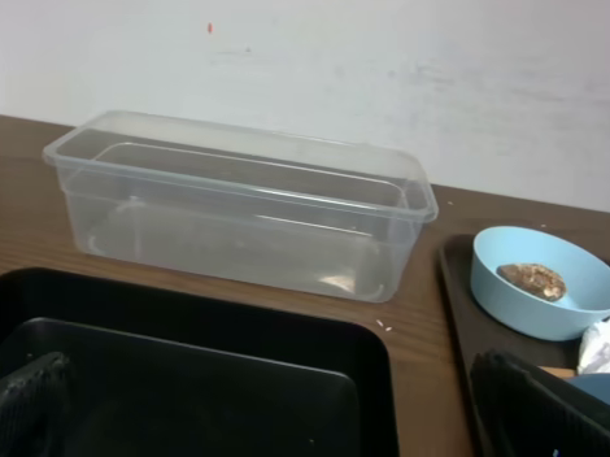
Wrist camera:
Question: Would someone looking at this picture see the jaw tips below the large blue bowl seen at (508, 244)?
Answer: Yes.

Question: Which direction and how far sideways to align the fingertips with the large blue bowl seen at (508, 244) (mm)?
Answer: Should be 225 mm right.

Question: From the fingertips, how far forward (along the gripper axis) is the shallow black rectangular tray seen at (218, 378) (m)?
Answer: 0.138 m in the pointing direction.

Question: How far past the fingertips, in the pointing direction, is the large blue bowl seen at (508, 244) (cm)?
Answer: Roughly 28.5 cm ahead of the tips.

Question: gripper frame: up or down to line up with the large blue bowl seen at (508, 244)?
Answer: Move down.

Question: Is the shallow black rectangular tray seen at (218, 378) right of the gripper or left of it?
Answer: I'm going with left.

